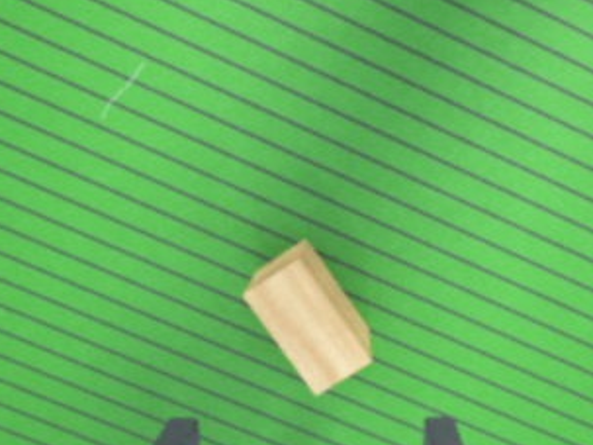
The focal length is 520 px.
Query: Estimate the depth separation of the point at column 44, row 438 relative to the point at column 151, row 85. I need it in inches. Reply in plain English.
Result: Approximately 1.7 inches.
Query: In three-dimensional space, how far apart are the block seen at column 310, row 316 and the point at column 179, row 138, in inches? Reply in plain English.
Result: 4.1 inches
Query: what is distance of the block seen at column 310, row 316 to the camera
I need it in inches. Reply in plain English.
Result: The block seen at column 310, row 316 sits about 8.9 inches away.
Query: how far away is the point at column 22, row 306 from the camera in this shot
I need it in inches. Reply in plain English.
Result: About 10.9 inches.
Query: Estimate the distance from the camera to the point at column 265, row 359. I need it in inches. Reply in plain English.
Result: 10.6 inches or so.
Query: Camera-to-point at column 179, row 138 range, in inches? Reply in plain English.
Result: Roughly 9.9 inches.
